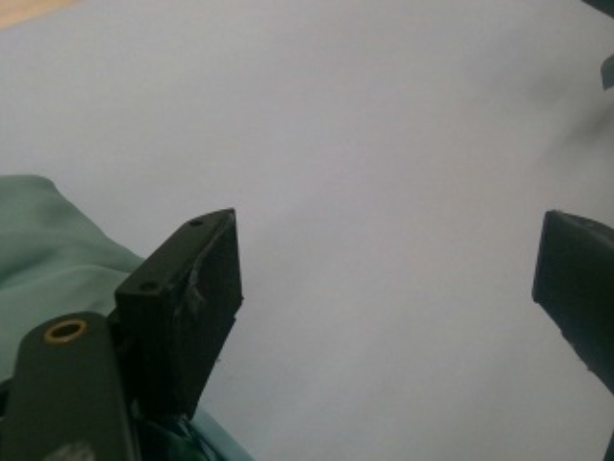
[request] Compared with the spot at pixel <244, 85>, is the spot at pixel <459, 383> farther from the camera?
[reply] Nope.
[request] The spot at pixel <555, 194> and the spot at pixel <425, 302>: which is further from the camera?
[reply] The spot at pixel <555, 194>.
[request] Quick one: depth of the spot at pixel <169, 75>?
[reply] About 33.3 cm.
